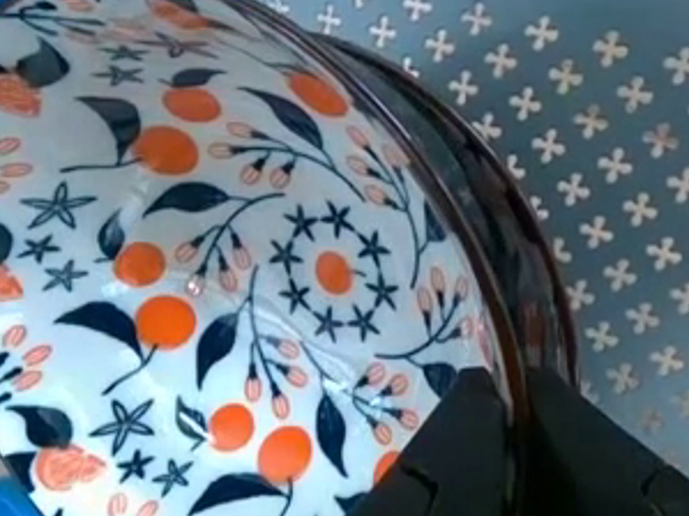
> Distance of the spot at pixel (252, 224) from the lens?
0.158 m
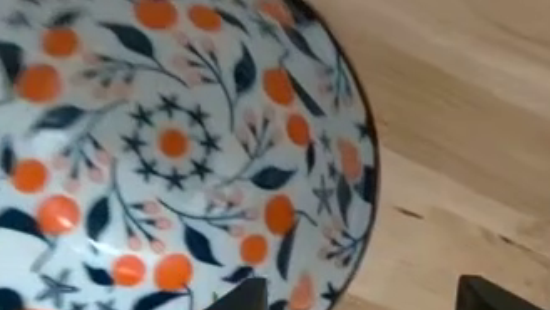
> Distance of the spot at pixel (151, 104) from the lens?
0.184 m
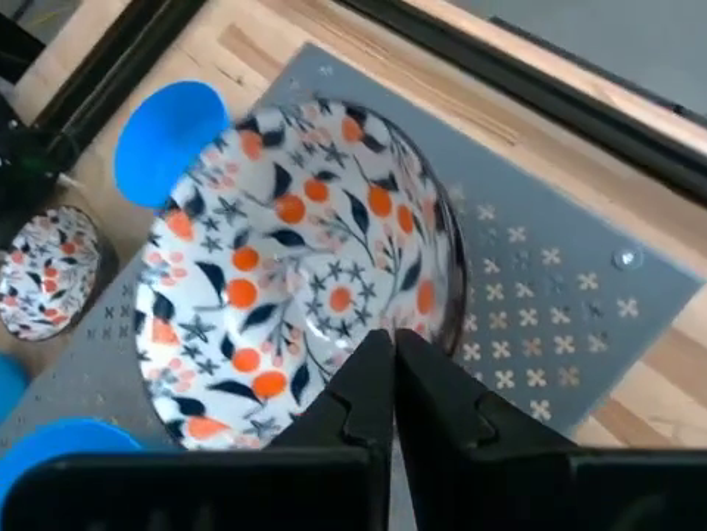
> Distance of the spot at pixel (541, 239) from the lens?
0.188 m
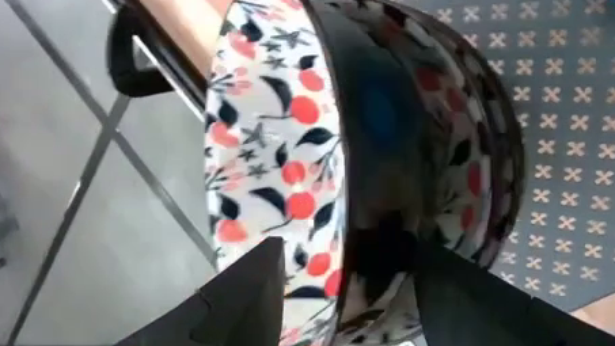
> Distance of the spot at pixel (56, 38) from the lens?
1.908 m
